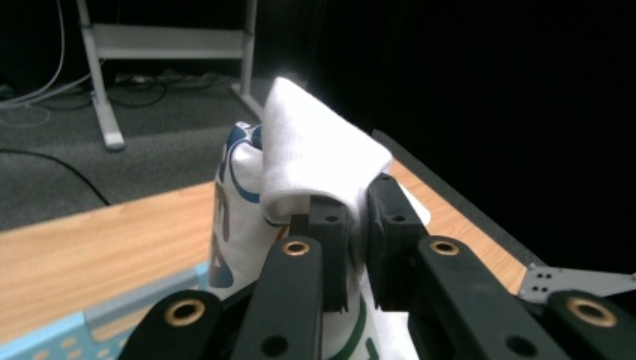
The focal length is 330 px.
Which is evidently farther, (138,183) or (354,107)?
(354,107)

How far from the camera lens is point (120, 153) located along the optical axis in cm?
135.4

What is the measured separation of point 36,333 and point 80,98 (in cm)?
175.5

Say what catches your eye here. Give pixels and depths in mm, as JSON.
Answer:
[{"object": "cloth", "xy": [315, 161], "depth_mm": 99}]

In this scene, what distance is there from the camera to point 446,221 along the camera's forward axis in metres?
0.537

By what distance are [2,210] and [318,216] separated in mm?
1390

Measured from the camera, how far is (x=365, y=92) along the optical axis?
4.642 feet

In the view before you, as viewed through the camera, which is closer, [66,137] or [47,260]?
[47,260]

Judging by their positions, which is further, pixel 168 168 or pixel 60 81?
pixel 60 81

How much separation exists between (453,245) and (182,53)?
184.1 cm

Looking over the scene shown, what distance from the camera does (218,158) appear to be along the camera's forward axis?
1476mm

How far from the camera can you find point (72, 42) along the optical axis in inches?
58.60

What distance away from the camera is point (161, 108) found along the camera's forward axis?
5.508ft

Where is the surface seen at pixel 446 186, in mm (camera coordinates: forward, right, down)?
(1504, 592, 29)

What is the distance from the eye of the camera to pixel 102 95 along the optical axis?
58.75 inches

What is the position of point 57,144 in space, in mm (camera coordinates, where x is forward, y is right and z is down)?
(1311, -1058, -145)

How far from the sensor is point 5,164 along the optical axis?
46.39 inches

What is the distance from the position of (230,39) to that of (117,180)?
96.3 cm
